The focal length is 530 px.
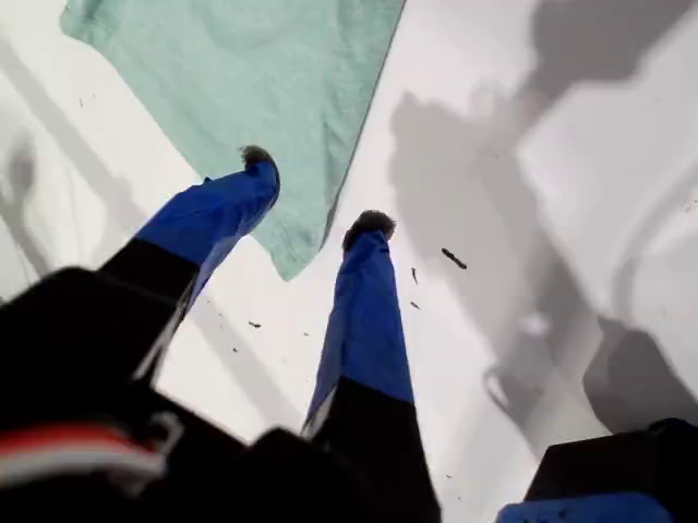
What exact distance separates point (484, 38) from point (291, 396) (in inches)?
9.34

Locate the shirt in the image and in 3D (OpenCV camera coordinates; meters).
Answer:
(250, 76), at (-0.055, -0.108, 0.312)

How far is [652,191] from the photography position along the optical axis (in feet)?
0.680

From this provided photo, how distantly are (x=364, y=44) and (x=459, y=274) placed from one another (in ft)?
0.399

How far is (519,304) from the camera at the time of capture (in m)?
0.247

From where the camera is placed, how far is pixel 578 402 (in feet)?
0.789

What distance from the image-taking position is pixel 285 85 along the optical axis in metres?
0.298

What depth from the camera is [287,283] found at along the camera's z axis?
1.084 feet

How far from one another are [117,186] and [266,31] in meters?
0.193

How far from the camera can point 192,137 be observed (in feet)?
1.164

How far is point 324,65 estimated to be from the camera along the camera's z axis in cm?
27.8

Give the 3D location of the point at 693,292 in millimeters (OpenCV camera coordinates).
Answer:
(133, 12, 207)

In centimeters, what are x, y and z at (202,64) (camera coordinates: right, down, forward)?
(-8.9, -12.2, 33.4)

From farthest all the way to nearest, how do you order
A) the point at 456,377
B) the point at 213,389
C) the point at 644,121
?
1. the point at 213,389
2. the point at 456,377
3. the point at 644,121

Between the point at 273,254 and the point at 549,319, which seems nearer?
the point at 549,319

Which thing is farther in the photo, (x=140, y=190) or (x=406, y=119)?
(x=140, y=190)

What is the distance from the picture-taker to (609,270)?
0.728 feet

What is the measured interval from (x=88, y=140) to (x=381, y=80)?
0.274 meters
